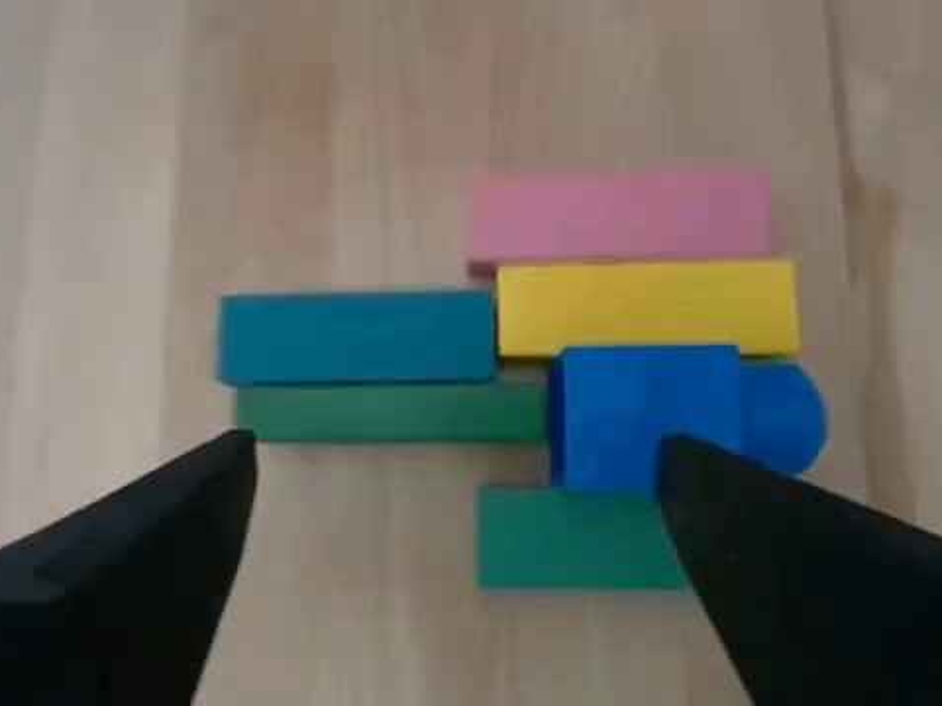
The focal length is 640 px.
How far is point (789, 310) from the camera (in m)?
0.15
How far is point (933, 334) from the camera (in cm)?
15.9
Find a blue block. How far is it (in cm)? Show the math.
Position in the image: (358, 336)
Edge pixels: (220, 340), (492, 335)
Apparent size = √((492 − 220)² + (340 − 335)²) = 272 px
Real size ≈ 7.0 cm
Distance from the camera = focal length × real size / apparent size = 640 × 7.0 / 272 = 16.5 cm
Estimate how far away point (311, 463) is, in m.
0.17
